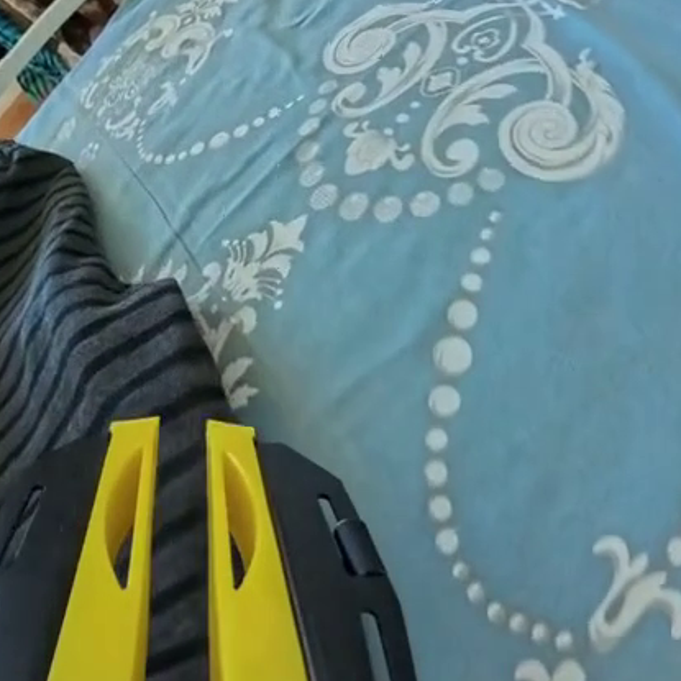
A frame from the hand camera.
### Find the distance between pixel x=381, y=314 and the camera. Roughly is fine. Reply in plain English.
Somewhere near 9 in.

### Report the depth value at pixel x=435, y=296. Roughly is fine. Reply in plain English.
It's roughly 9 in from the lens.

### State how much farther from the camera pixel x=118, y=245 is than pixel x=164, y=356. Roughly is fine. Reply in plain English.
About 4 in.

